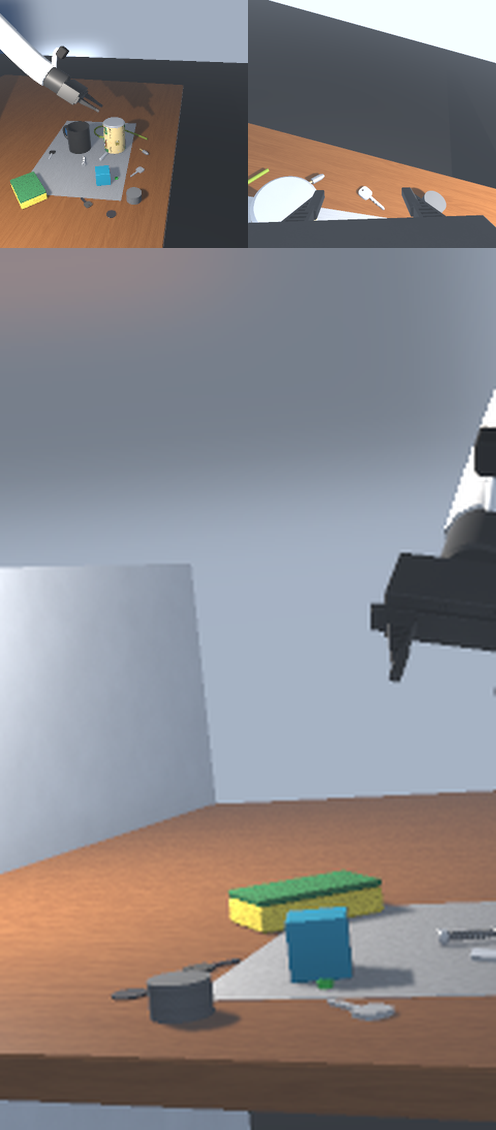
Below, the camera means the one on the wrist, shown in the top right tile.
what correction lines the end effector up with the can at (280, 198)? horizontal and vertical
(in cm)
9.3 to the left, 3.5 down
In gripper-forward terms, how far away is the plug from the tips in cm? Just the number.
20.2
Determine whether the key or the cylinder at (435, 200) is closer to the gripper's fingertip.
key
